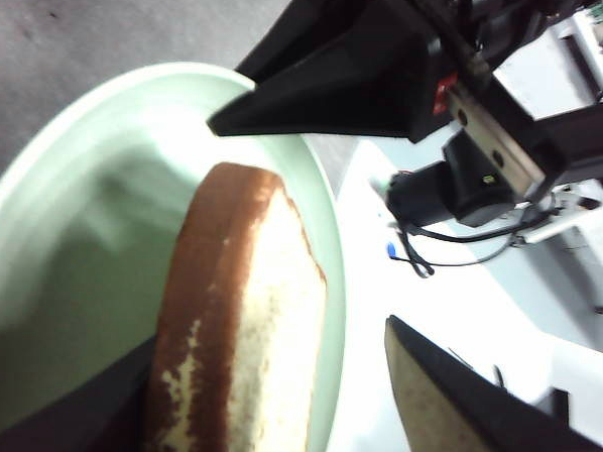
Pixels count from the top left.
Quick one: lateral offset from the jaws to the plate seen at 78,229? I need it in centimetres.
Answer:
6.4 cm to the left
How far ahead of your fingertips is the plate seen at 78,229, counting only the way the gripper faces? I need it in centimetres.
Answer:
2.4 cm
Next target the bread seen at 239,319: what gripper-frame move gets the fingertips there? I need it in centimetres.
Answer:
1.0 cm to the left, 2.4 cm up and 3.2 cm back
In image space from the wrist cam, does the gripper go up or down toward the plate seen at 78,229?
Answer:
up
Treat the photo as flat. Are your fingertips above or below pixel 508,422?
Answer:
above
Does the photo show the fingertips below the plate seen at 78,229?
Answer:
yes
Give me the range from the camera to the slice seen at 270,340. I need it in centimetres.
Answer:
9.8 cm
